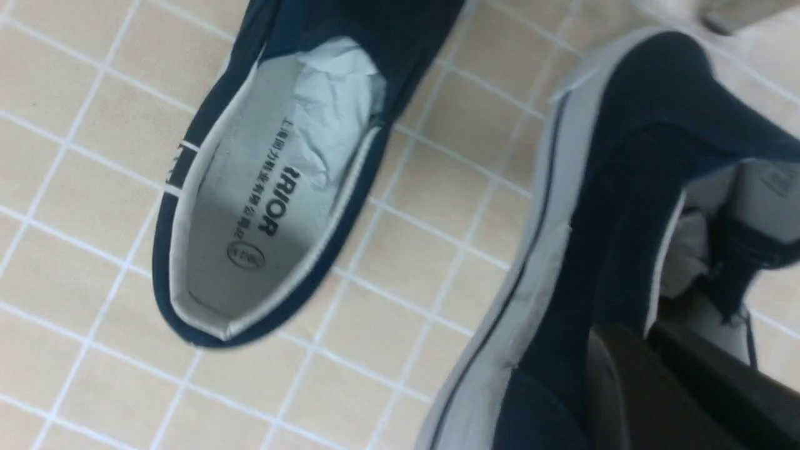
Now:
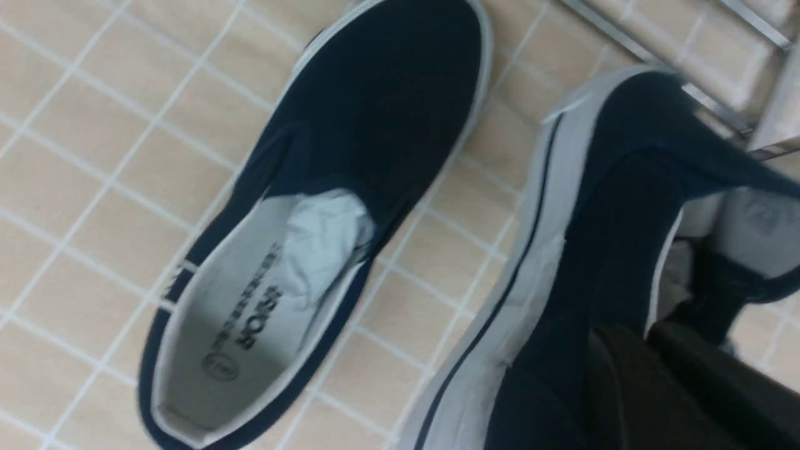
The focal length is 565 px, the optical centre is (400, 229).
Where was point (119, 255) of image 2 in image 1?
[126, 149]
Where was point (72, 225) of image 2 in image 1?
[73, 120]
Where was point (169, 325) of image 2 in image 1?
[177, 211]
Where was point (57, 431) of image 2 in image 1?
[94, 333]
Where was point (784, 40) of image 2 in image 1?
out of view
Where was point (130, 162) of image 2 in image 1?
[122, 45]
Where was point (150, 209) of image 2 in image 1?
[150, 95]
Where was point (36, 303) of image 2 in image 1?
[51, 206]
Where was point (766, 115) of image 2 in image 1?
out of view
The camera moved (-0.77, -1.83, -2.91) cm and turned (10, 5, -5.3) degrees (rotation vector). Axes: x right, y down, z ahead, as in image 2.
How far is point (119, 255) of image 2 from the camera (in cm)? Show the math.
Match in image 1: (126, 149)
Lens distortion: small
Corrected for the turn = (126, 149) rotated by (-10, -5, 5.3) degrees = (71, 219)
Shift in x = 71 - 119 = -48 px
Pixels from centre = 71 - 400 = -329 px
Depth = (focal length × move right - pixels from centre × move ahead) / shift = (565 × (-0.77) - (-329) × (-2.91)) / (-48) = (-435.05 - 957.39) / (-48) = -1392.44 / (-48) = 29.0 cm
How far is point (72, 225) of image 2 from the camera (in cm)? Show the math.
Match in image 1: (73, 120)
Lens distortion: small
Corrected for the turn = (73, 120) rotated by (-10, -5, 5.3) degrees = (20, 184)
Shift in x = 20 - 72 = -52 px
Pixels from centre = 20 - 400 = -380 px
Depth = (focal length × move right - pixels from centre × move ahead) / shift = (565 × (-0.77) - (-380) × (-2.91)) / (-52) = (-435.05 - 1105.8) / (-52) = -1540.85 / (-52) = 29.6 cm
